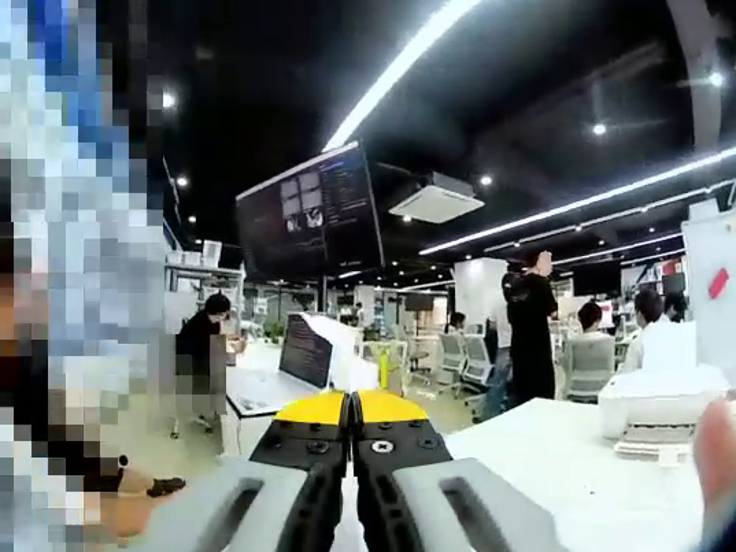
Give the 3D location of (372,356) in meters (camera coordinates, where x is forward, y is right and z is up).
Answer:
(2.470, 0.041, -0.712)

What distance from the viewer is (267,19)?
130.2 cm

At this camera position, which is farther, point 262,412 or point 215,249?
point 215,249

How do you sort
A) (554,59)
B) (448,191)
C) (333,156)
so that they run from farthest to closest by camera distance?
(448,191) > (554,59) > (333,156)

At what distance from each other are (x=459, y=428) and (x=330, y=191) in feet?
8.435

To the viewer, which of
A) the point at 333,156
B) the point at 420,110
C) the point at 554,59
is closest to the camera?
the point at 333,156

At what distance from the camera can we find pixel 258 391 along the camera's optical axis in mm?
775

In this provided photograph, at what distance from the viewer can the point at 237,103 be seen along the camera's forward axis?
210.2 cm

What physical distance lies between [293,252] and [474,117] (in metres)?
2.376

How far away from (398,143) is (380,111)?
0.507 m

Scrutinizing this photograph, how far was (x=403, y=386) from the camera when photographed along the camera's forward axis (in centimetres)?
246.9

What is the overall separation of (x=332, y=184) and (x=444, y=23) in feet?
4.039

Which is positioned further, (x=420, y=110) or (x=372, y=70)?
(x=420, y=110)

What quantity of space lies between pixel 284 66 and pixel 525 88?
2.048 meters

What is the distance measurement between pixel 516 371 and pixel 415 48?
2.413 meters

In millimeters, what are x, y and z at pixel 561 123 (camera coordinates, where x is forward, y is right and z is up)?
(2128, 1996, 1491)

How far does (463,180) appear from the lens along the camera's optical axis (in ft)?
11.124

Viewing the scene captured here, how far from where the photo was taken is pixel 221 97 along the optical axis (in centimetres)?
199.1

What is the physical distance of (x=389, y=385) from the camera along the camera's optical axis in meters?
2.355

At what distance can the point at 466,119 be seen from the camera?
2351 millimetres

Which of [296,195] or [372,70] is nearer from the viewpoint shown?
[296,195]

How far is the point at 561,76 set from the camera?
1.564 metres

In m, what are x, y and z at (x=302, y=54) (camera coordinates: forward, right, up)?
(1.669, -0.474, 1.686)
